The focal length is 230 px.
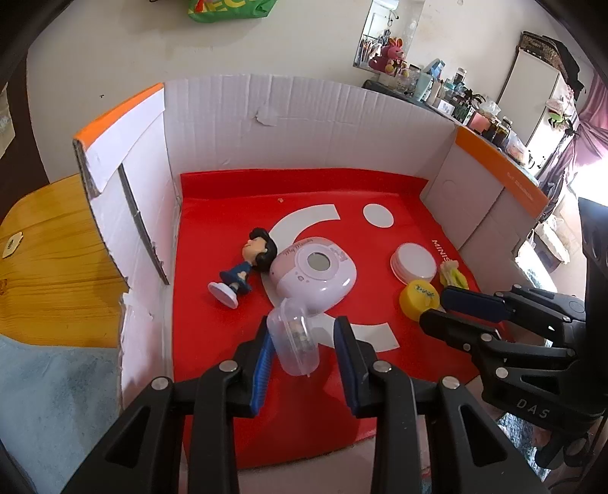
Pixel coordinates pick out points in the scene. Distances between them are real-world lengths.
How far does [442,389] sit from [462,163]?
228mm

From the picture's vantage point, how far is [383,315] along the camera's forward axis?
0.489ft

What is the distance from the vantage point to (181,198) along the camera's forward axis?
0.573 feet

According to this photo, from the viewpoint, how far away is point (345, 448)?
0.295ft

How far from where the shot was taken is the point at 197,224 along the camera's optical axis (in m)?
0.169

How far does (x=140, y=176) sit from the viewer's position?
0.304 ft

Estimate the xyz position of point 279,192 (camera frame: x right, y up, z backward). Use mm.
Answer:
(-23, 64, -204)

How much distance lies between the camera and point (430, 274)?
0.166m

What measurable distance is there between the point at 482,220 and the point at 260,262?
0.211 m

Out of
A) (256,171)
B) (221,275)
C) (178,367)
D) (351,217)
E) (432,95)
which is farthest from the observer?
(432,95)

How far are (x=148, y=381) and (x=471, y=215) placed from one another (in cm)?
28.5

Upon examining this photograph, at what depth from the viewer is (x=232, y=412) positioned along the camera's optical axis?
64 millimetres

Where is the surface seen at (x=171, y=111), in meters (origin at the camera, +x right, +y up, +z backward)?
(-0.094, 0.107, -0.119)

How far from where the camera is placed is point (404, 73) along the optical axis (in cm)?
77.9

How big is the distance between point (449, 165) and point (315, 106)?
0.163 meters

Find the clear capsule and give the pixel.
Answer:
[292, 342]

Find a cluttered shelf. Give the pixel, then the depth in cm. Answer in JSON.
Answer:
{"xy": [456, 102], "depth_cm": 82.6}

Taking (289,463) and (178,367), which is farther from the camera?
(178,367)
